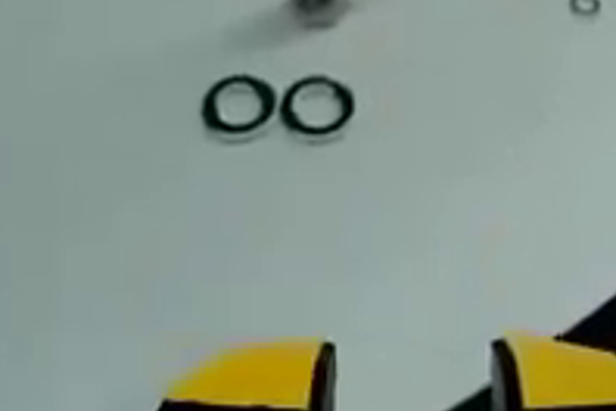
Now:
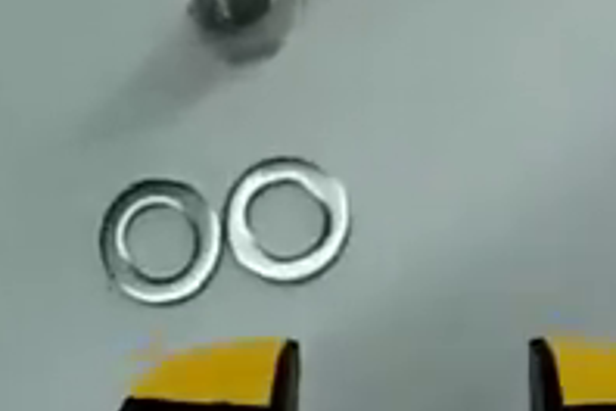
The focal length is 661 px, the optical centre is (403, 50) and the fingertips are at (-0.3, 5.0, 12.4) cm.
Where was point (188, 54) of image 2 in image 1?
[281, 16]
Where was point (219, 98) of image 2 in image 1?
[294, 43]
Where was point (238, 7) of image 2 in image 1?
out of view
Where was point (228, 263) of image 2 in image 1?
[280, 125]
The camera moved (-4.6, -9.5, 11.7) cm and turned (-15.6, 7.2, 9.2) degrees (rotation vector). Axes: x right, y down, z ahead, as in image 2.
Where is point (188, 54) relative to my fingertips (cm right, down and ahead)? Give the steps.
Match in image 1: (281, 16)
Lens distortion: small
Corrected for the turn = (281, 16) rotated by (15.6, -7.2, -9.2) degrees = (164, -146)
Parallax in y = -146 − 54 = -200 px
Pixels from centre = -146 − 50 = -196 px
Depth = (focal length × move down − pixels from centre × move ahead) / parallax = (661 × (-9.5) − (-196) × 11.7) / (-200) = (-6279.5 − (-2293.2)) / (-200) = -3986.3 / (-200) = 19.9 cm
Right of the camera ≈ -6.7 cm
Down from the camera ≈ 0.1 cm
Offset = (right, down, depth) − fingertips = (-6.7, 0.1, 19.9) − (-0.3, 5.0, 12.4) = (-6.4, -4.9, 7.5) cm
Between the fingers? no
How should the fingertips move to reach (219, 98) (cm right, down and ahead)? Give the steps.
Match in image 1: (294, 43)
Lens distortion: small
Corrected for the turn = (294, 43) rotated by (15.6, -7.2, -9.2) degrees = (186, -118)
Parallax in y = -118 − 98 = -216 px
Pixels from centre = -118 − 50 = -168 px
Depth = (focal length × move down − pixels from centre × move ahead) / parallax = (661 × (-9.5) − (-168) × 11.7) / (-216) = (-6279.5 − (-1965.6)) / (-216) = -4313.9 / (-216) = 20.0 cm
Right of the camera = (x − centre x) × depth / focal length = (219 − 403) × 20.0 / 661 = -5.6 cm
Down from the camera = (y − centre y) × depth / focal length = (98 − 50) × 20.0 / 661 = 1.5 cm
Offset = (right, down, depth) − fingertips = (-5.6, 1.5, 20.0) − (-0.3, 5.0, 12.4) = (-5.3, -3.5, 7.6) cm
Between the fingers? no
